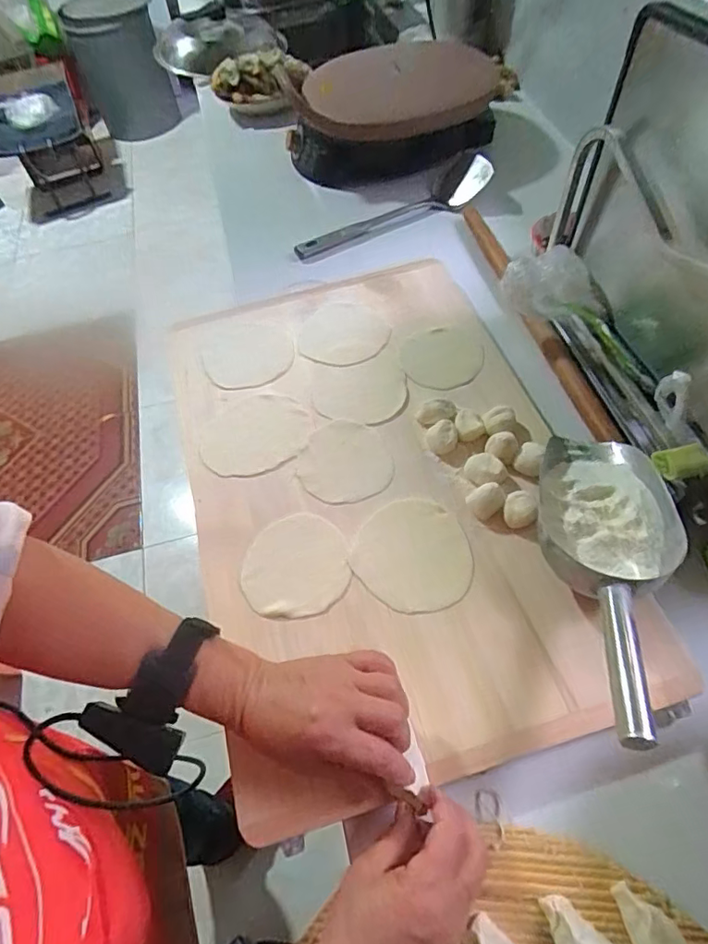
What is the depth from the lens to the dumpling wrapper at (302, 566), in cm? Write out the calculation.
Opposite edges: (240, 572), (351, 572)
True size parallel to the image plane ≈ 10.1 cm
Size in pixels = 351 − 240 = 111 px
Focal length ≈ 520 px
Depth = focal length × true size / size in pixels = 520 × 10.1 / 111 = 47.3 cm
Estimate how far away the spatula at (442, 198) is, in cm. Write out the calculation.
Opposite edges: (302, 261), (488, 158)
True size parallel to the image plane ≈ 31.2 cm
Size in pixels = √((488 − 302)² + (261 − 158)²) = 213 px
Depth = focal length × true size / size in pixels = 520 × 31.2 / 213 = 76.2 cm
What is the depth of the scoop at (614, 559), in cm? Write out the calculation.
Opposite edges: (542, 460), (657, 744)
True size parallel to the image plane ≈ 24.2 cm
Size in pixels = √((657 − 542)² + (744 − 460)²) = 306 px
Depth = focal length × true size / size in pixels = 520 × 24.2 / 306 = 41.1 cm
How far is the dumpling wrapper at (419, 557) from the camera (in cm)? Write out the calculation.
Opposite edges: (349, 557), (473, 557)
True size parallel to the image plane ≈ 11.1 cm
Size in pixels = 473 − 349 = 124 px
Depth = focal length × true size / size in pixels = 520 × 11.1 / 124 = 46.5 cm
